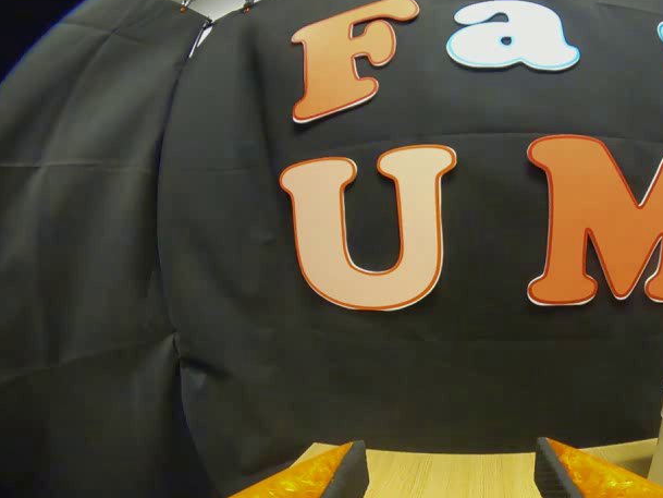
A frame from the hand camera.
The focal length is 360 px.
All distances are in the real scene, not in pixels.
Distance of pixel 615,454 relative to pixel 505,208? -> Best guess: 0.613 m.
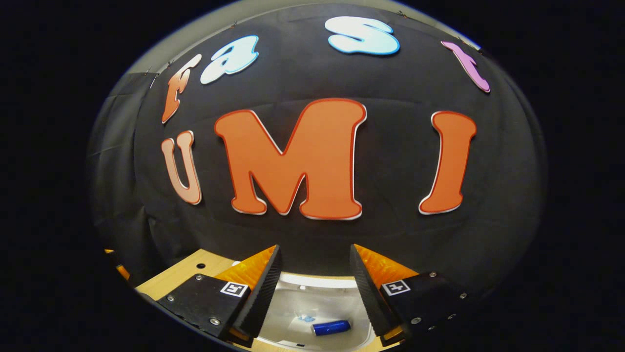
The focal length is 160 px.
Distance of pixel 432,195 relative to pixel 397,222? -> Best guess: 0.123 m.
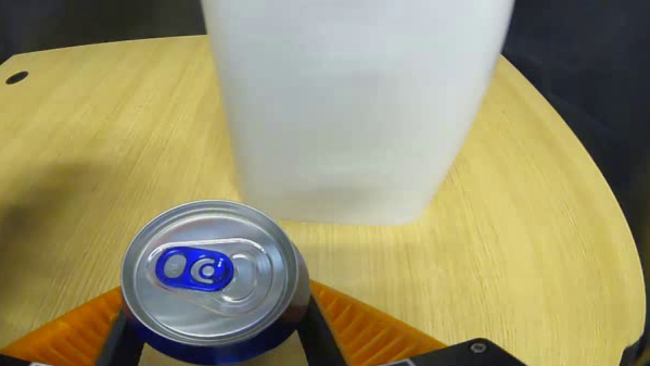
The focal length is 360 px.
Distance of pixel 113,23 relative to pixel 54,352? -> Best guess: 0.561 m.
